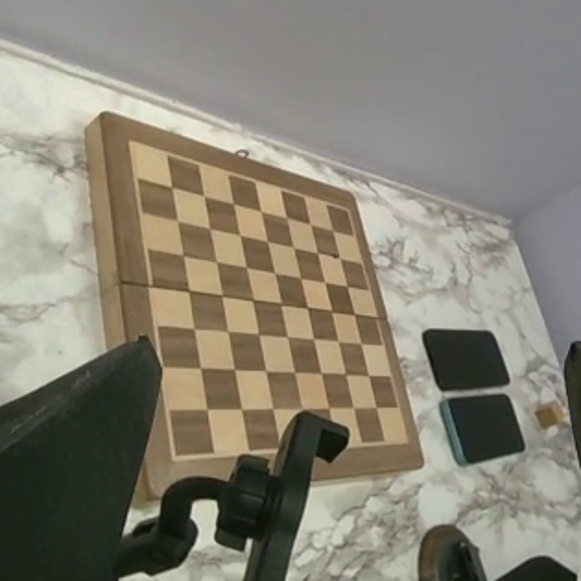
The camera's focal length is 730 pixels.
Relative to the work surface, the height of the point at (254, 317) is 2.5 centimetres.
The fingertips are 32.6 centimetres off the work surface.
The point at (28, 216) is 0.0 centimetres above the work surface.
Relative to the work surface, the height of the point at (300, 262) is 2.4 centimetres.
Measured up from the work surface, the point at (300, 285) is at 2.4 centimetres.
